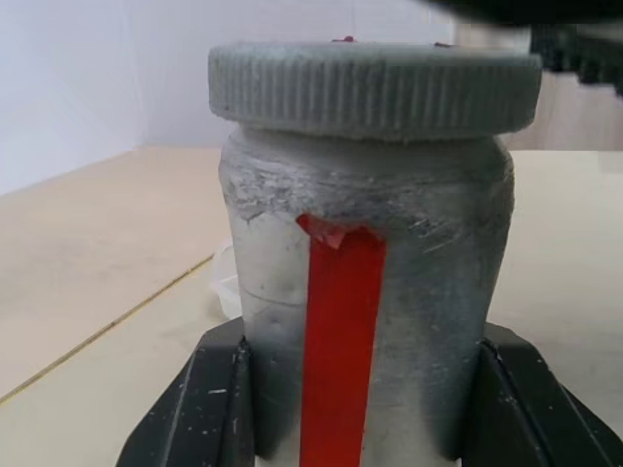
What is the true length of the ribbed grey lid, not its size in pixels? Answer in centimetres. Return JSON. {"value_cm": 4.2}
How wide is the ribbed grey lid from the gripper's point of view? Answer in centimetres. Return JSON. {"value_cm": 1.1}
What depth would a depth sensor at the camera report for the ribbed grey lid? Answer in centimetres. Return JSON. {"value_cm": 5.8}
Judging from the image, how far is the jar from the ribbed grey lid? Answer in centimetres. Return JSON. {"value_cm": 3.7}
